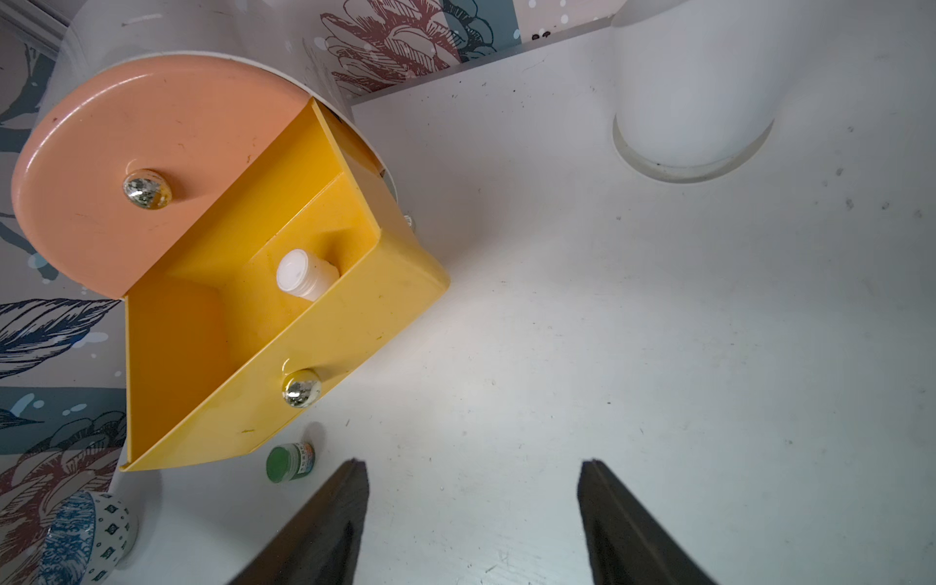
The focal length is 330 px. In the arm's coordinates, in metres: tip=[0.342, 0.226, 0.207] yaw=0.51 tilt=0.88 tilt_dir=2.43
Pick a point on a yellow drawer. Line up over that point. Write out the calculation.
Yellow drawer: at (353, 313)
Where the gripper would land: (565, 439)
Gap right in the picture ≈ -0.097 m
Gap up in the picture ≈ 0.068 m
Picture right, in the arm's axes = (cos(yaw), sin(yaw)) = (cos(0.51), sin(0.51)) = (0.873, 0.488)
Picture up, in the arm's axes = (-sin(yaw), cos(yaw)) = (-0.488, 0.873)
Move = gap right × picture right + gap up × picture up = -0.097 × (0.873, 0.488) + 0.068 × (-0.488, 0.873) = (-0.118, 0.012) m
New position = tip + move = (0.342, 0.226) + (-0.118, 0.012) = (0.224, 0.238) m
Length of the move = √((-0.118)² + 0.012²) = 0.119 m
Lined up before moving (within 0.02 m)? 0.119 ≥ 0.02, so no
